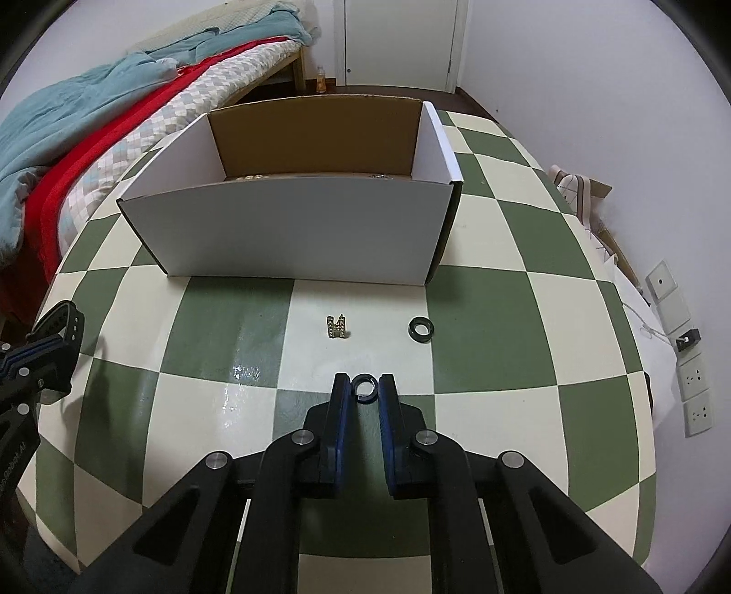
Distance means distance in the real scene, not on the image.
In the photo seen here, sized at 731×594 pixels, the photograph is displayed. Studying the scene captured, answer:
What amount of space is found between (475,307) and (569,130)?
43.26 inches

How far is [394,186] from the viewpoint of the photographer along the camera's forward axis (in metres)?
0.103

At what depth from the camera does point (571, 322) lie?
5.87 inches

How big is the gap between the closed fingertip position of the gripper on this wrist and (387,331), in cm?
3.2

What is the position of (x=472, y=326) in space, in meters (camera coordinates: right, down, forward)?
(0.060, 0.009, 0.147)

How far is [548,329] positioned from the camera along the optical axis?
146 mm

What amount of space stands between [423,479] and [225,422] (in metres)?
0.101

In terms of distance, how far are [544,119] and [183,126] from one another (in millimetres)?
1284

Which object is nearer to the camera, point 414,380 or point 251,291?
point 414,380

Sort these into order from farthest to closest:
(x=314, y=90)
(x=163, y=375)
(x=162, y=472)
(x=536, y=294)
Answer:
(x=314, y=90)
(x=536, y=294)
(x=163, y=375)
(x=162, y=472)

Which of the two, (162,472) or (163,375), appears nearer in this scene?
(162,472)

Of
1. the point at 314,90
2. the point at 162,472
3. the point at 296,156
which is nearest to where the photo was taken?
the point at 162,472

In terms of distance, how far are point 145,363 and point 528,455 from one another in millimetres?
218

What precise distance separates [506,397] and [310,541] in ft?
0.384

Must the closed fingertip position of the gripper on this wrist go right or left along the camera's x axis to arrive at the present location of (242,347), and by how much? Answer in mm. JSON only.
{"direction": "left", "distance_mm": 65}

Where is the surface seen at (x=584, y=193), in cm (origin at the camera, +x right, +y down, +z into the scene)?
(58.1, -30.7, 52.3)

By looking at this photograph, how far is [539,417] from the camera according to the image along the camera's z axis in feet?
0.393

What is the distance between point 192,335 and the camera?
14.1 centimetres

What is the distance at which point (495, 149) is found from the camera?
26.3 cm

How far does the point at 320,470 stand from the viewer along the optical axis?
6.5 centimetres

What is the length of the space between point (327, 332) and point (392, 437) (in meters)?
0.075

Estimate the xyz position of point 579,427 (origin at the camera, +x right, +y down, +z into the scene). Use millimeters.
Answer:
(122, 66, 115)

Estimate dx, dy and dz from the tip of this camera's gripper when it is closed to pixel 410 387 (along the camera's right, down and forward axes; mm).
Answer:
(21, 0, 1)

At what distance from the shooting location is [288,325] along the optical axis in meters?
0.146

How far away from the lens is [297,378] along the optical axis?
131 mm

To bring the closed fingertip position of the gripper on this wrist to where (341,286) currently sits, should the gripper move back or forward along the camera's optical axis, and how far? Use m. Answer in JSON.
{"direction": "forward", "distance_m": 0.030}
